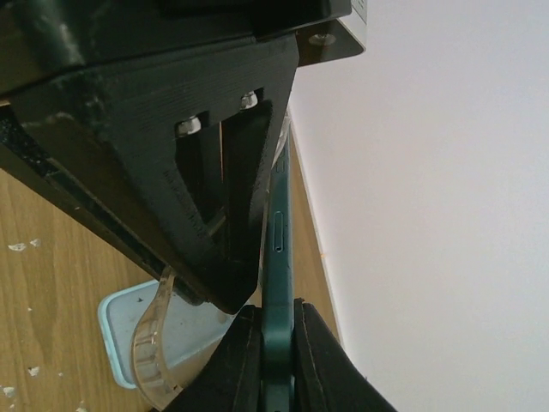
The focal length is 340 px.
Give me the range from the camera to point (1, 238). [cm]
22.5 cm or so.

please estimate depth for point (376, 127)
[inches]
Estimated at 19.3 in.

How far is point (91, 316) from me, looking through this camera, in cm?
25.6 cm or so.

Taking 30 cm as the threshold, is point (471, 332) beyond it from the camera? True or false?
true

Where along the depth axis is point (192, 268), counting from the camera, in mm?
82 mm, roughly.

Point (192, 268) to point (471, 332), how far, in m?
0.464 m or so.

